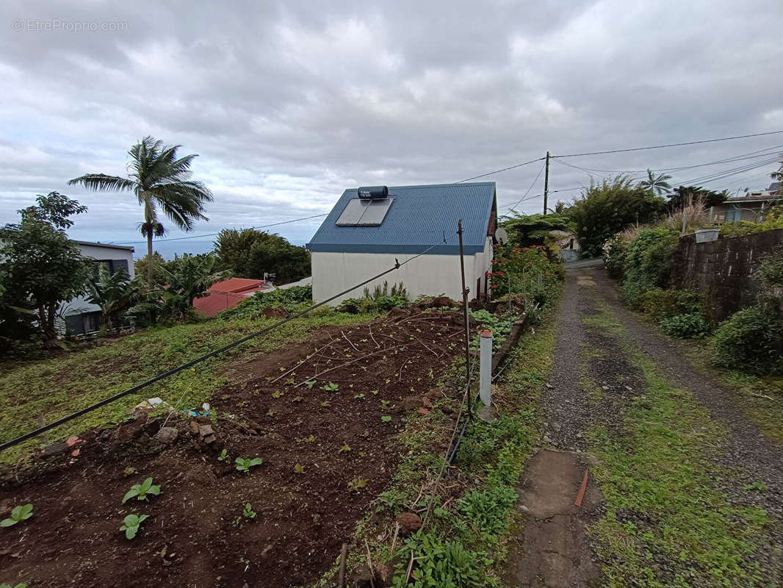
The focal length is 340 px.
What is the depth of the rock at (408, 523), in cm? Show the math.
Edge pixels: (396, 522), (422, 522)
Real size ≈ 17.9 cm
Size in pixels = 422 − 396 = 26 px
Distance from the camera = focal length × real size ÷ size in pixels = 340 × 17.9 ÷ 26 = 234.1 cm
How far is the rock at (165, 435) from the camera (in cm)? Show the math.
Edge pixels: (156, 435), (178, 435)
Real size ≈ 20.5 cm
Size in pixels = 178 − 156 = 22 px
Distance from the camera = focal length × real size ÷ size in pixels = 340 × 20.5 ÷ 22 = 316.8 cm
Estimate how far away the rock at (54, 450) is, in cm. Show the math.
Edge pixels: (40, 455), (69, 446)
Real size ≈ 26.8 cm
Size in pixels = √((69 − 40)² + (455 − 446)²) = 30 px
Distance from the camera = focal length × real size ÷ size in pixels = 340 × 26.8 ÷ 30 = 303.7 cm
